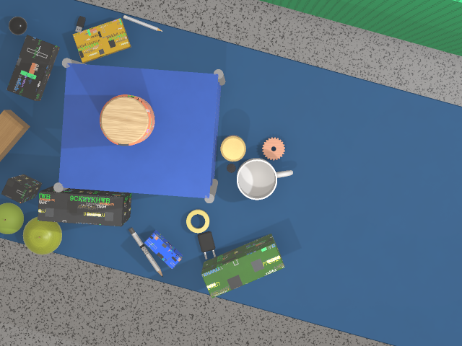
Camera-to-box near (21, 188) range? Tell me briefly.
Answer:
I'd estimate 2.59 m.
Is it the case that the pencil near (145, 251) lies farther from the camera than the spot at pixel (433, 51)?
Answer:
No
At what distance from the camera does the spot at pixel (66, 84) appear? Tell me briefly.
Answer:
Roughly 2.26 m.
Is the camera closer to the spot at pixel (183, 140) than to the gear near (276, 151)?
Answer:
Yes
